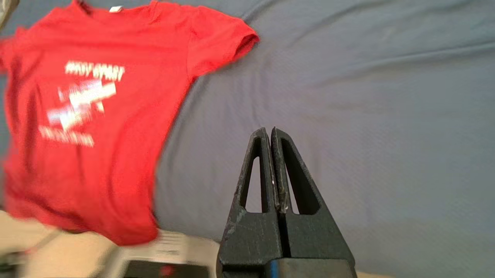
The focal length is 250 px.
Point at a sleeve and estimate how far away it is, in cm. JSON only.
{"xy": [224, 39], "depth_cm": 46.8}
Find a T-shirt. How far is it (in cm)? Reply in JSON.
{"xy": [103, 66], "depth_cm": 52.3}
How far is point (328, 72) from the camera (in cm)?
43.3
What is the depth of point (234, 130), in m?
0.432
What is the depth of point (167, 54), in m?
0.504
